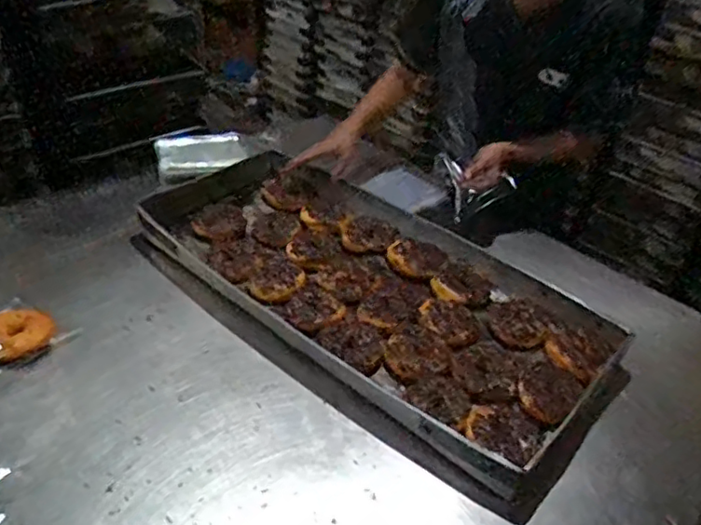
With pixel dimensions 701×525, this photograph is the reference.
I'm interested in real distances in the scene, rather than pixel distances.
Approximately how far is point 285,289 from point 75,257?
0.404 metres

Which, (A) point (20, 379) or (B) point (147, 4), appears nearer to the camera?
(A) point (20, 379)

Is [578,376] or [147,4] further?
[147,4]

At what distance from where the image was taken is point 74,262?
109.4 centimetres

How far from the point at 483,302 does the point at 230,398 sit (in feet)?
1.471

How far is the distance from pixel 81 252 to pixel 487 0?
2.947 feet

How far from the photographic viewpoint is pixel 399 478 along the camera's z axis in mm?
780

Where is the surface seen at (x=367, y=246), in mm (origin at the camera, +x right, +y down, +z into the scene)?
(31, -29, 1118)

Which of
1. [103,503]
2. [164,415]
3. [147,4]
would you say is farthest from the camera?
[147,4]

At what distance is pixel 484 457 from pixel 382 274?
0.393 m

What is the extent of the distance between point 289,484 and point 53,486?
280mm

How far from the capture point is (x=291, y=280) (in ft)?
3.319

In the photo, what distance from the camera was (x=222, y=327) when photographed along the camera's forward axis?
98.2 cm

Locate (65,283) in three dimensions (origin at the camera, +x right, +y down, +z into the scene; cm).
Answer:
(-48.1, 3.5, 105.2)

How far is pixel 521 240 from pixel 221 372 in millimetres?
669

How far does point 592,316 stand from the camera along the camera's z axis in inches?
38.21

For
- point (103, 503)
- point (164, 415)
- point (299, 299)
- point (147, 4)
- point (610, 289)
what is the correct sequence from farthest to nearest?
point (147, 4), point (610, 289), point (299, 299), point (164, 415), point (103, 503)

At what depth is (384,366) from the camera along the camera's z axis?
90.4 cm

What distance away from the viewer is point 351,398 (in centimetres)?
86.8

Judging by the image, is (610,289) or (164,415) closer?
(164,415)

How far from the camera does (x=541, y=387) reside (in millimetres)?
886

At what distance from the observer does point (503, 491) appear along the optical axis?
2.496 ft

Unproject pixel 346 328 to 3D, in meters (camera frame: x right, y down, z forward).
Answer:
(-0.006, 0.099, 0.938)
